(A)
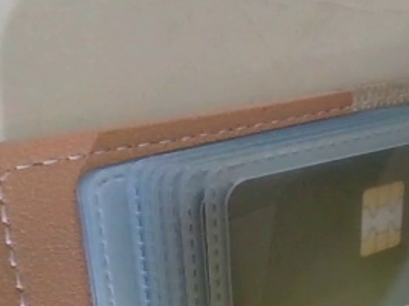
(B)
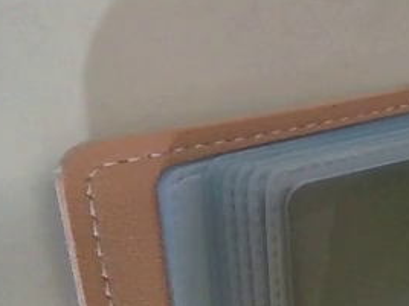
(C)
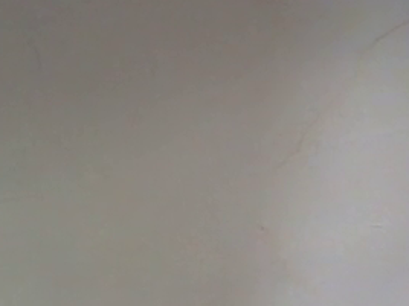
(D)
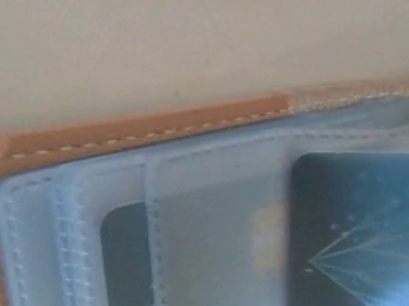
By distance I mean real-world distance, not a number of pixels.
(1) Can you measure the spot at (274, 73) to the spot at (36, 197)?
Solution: 4.2 cm
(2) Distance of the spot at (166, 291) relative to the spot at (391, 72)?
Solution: 5.8 cm
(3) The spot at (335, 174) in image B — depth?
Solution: 8.0 cm
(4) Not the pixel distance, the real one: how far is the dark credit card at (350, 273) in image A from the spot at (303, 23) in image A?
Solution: 3.9 cm
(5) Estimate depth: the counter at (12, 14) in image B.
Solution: 7.6 cm
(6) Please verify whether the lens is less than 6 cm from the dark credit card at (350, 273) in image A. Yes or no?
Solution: No
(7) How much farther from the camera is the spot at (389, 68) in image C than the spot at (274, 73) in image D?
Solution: 8.5 cm
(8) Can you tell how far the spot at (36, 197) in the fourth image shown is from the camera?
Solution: 8.3 cm
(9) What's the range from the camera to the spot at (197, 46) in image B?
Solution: 8.5 cm
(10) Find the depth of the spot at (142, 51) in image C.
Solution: 17.3 cm
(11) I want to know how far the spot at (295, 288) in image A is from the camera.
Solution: 8.4 cm
